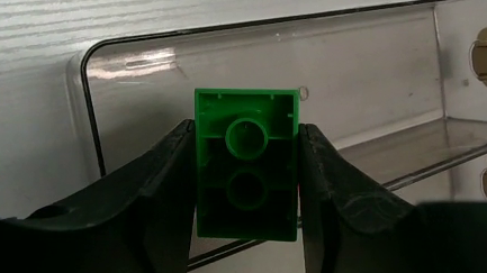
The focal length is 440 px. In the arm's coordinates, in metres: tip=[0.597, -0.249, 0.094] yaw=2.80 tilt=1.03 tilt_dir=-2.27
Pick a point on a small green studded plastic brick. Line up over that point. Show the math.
Small green studded plastic brick: pixel (246, 128)
Where the gripper would land: (249, 132)
Gap right in the image ~ -0.006 m
Gap up in the image ~ 0.002 m
Image right, in the arm's axes = (cos(yaw), sin(yaw)) = (cos(2.80), sin(2.80)) = (-0.942, 0.335)
Image up, in the arm's axes = (-sin(yaw), cos(yaw)) = (-0.335, -0.942)
Move = gap right * image right + gap up * image up = -0.006 * (-0.942, 0.335) + 0.002 * (-0.335, -0.942) = (0.005, -0.004) m
Goal = tip + move = (0.597, -0.249) + (0.005, -0.004) = (0.602, -0.253) m
Distance to move = sqrt(0.005**2 + (-0.004)**2) = 0.006 m
Lined up before moving (within 0.02 m)? 0.006 < 0.02, so yes
